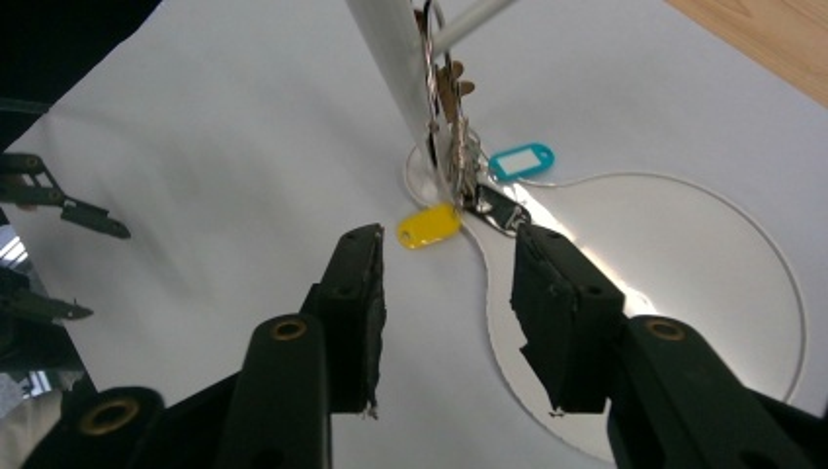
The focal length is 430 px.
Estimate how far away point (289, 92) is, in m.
0.344
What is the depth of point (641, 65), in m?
0.286
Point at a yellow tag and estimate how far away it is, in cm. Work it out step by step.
Pixel: (430, 225)
Edge pixels: (399, 238), (457, 214)
Size in pixels = sqrt((457 - 399)^2 + (238 - 214)^2) = 63 px
Physical size: about 4.4 cm
Distance = focal length * physical size / size in pixels = 430 * 4.4 / 63 = 30.0 cm
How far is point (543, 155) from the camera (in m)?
0.287
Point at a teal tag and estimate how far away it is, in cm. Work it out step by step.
Pixel: (524, 159)
Edge pixels: (491, 170), (553, 153)
Size in pixels = sqrt((553 - 491)^2 + (170 - 153)^2) = 64 px
Physical size: about 4.3 cm
Distance = focal length * physical size / size in pixels = 430 * 4.3 / 64 = 28.9 cm
